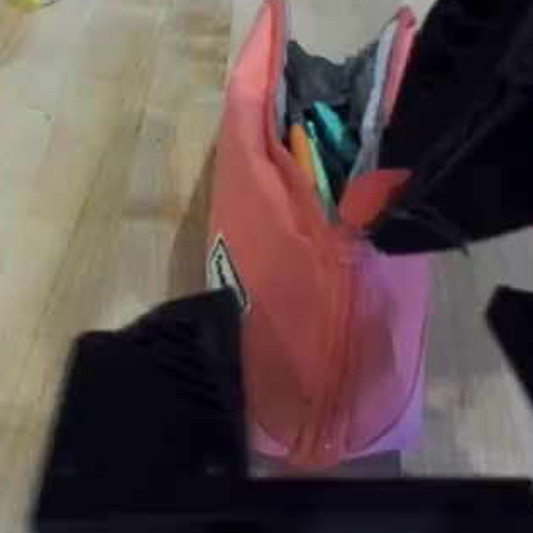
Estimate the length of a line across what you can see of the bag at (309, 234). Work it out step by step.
Actual size ≈ 17.7 cm
Endpoints: (262, 8), (356, 455)
Size in pixels = √((356 - 262)² + (455 - 8)²) = 457 px
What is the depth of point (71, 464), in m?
0.126
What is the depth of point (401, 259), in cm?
20.2
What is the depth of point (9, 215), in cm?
29.0
